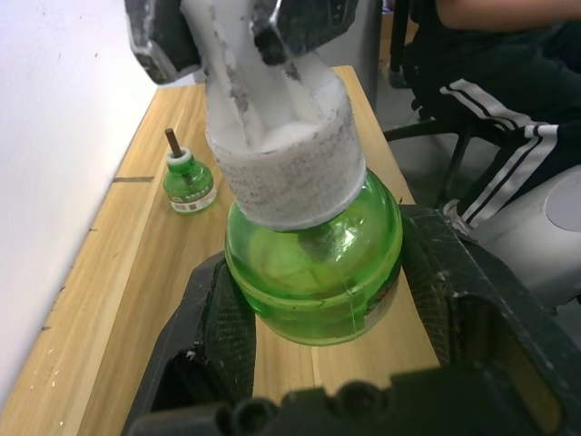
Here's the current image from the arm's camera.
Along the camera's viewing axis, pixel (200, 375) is 2.6 inches out.
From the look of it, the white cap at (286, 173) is 2.3 inches from the camera.
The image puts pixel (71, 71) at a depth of 12.8 inches.
